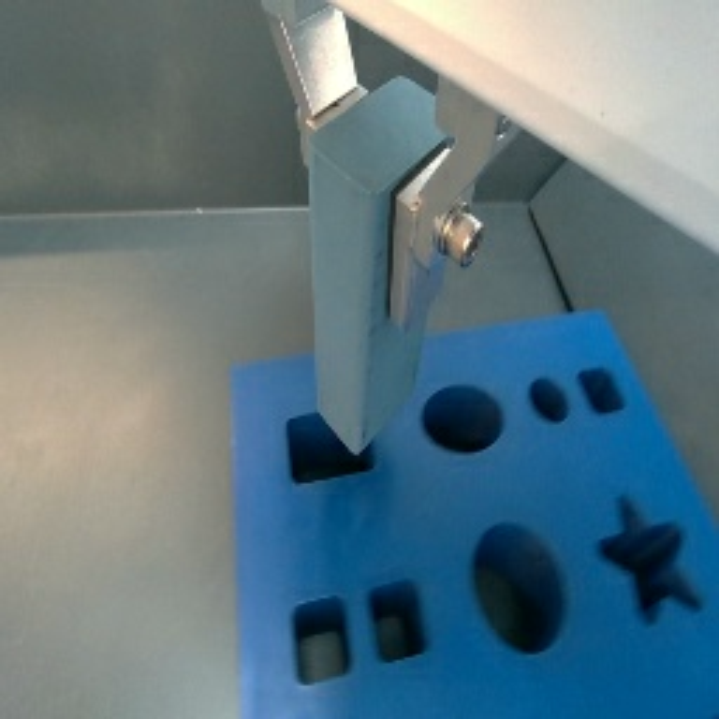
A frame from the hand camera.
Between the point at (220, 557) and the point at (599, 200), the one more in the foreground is the point at (220, 557).
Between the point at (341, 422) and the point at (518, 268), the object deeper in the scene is the point at (518, 268).
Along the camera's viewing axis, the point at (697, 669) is seven inches out.
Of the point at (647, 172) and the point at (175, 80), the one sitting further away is the point at (175, 80).
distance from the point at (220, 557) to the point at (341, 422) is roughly four inches
